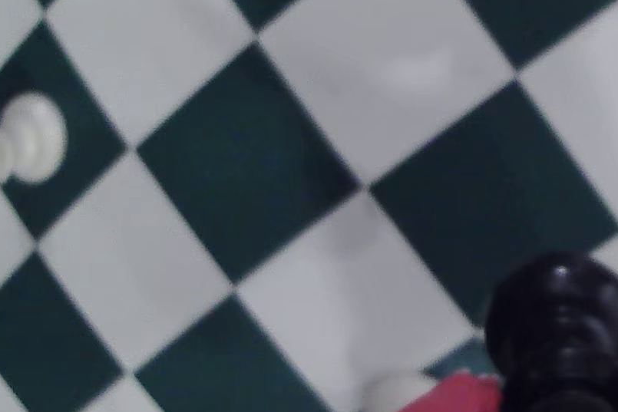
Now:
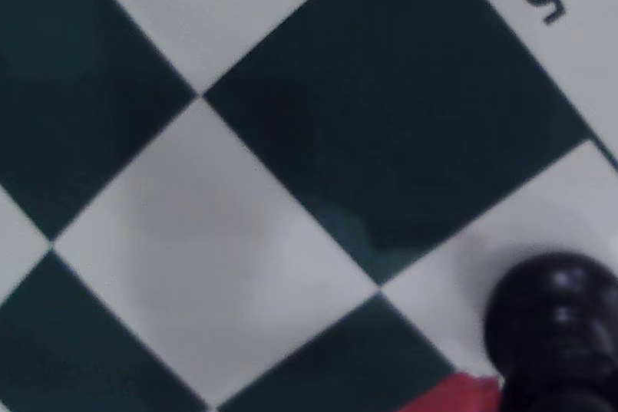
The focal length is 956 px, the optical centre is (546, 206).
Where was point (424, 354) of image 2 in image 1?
[537, 134]
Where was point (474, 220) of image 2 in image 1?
[585, 20]
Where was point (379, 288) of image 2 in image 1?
[509, 73]
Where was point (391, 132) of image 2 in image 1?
out of view
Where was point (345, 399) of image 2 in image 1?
[467, 175]
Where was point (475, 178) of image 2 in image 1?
out of view
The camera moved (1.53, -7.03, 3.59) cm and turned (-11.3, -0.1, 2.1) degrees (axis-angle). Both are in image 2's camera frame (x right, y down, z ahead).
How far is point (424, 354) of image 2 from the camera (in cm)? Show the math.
Same point in image 1: (537, 134)
Lens distortion: small
Without the rotation = (537, 134) rotated by (11.3, 0.1, -2.1) degrees = (532, -61)
Shift in y = -61 - 354 = -415 px
Pixels from centre = -61 - 206 = -267 px
Depth = (focal length · move down - pixels from centre · move ahead) / shift = (956 · (-7.03) - (-267) · 3.59) / (-415) = (-6720.68 - (-958.53)) / (-415) = -5762.15 / (-415) = 13.9 cm
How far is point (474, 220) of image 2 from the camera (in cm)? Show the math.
Same point in image 1: (585, 20)
Lens distortion: small
Without the rotation = (585, 20) rotated by (11.3, 0.1, -2.1) degrees = (578, -188)
Shift in y = -188 - 220 = -408 px
Pixels from centre = -188 - 206 = -394 px
Depth = (focal length · move down - pixels from centre · move ahead) / shift = (956 · (-7.03) - (-394) · 3.59) / (-408) = (-6720.68 - (-1414.46)) / (-408) = -5306.22 / (-408) = 13.0 cm
